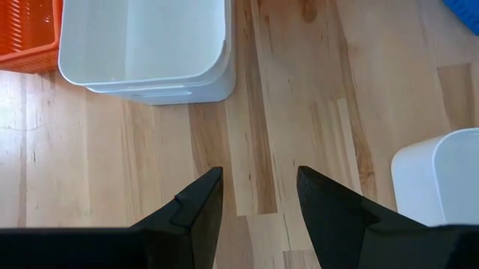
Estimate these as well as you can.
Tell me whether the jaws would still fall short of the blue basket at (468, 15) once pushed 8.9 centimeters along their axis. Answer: Yes
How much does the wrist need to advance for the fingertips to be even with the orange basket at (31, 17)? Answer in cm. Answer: 26.6
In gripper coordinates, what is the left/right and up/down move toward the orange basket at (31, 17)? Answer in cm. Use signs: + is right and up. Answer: [-29.9, 9.7]
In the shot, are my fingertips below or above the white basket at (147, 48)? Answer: Below
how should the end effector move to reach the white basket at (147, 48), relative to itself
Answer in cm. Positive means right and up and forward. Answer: [-13.0, 5.6, 22.7]
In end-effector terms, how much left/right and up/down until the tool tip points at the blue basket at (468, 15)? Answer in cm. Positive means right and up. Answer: [21.7, 8.8]
